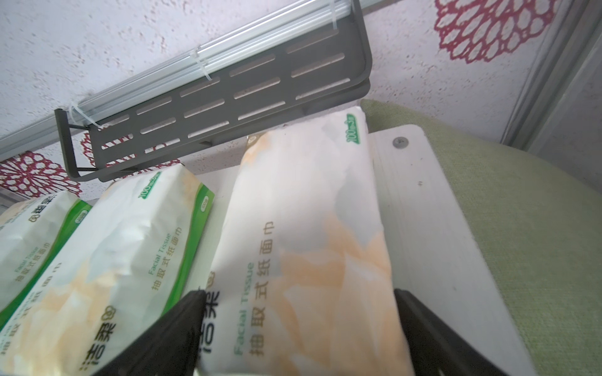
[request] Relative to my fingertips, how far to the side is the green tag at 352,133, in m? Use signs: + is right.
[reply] 0.030
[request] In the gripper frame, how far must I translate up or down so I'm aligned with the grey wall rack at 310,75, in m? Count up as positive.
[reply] 0.084
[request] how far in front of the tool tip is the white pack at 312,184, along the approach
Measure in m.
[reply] 0.033
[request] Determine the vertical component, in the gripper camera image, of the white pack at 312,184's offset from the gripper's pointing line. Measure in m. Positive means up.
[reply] 0.040
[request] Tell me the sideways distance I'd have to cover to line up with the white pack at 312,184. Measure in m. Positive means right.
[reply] 0.006
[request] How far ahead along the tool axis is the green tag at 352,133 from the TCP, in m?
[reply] 0.059
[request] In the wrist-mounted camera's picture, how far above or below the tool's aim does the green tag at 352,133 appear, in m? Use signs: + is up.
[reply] 0.058
